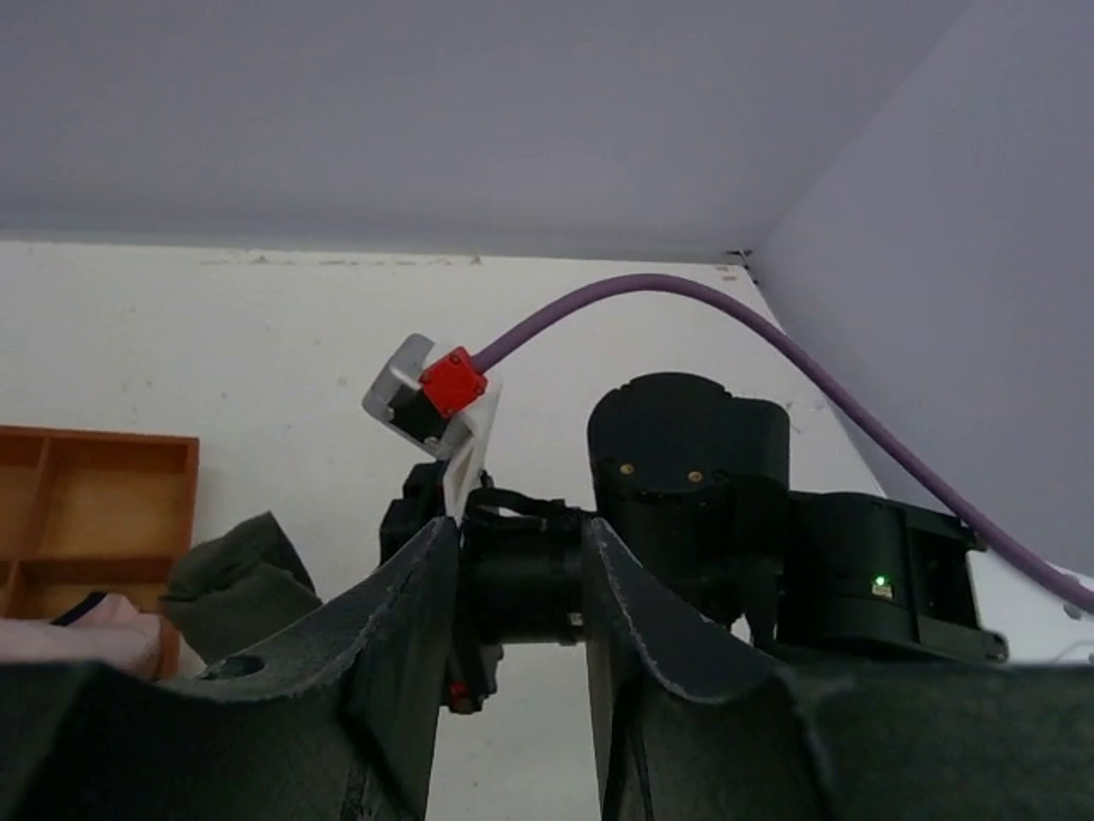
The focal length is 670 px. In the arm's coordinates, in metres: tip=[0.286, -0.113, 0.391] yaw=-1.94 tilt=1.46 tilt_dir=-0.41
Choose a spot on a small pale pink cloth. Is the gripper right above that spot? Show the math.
Small pale pink cloth: pixel (105, 628)
Where the gripper would land: (313, 763)
Error right in the image ≈ -0.136 m
Error up in the image ≈ 0.059 m
Image right, in the arm's axes = (cos(yaw), sin(yaw)) = (cos(-1.94), sin(-1.94)) = (-0.361, -0.933)
Image up, in the arm's axes = (-sin(yaw), cos(yaw)) = (0.933, -0.361)
Move = error right × image right + error up × image up = -0.136 × (-0.361, -0.933) + 0.059 × (0.933, -0.361) = (0.104, 0.106) m
New position = tip + move = (0.286, -0.113) + (0.104, 0.106) = (0.390, -0.007) m
Length of the move = √(0.104² + 0.106²) = 0.148 m
Lined up (within 0.02 m)? 0.148 ≥ 0.02, so no
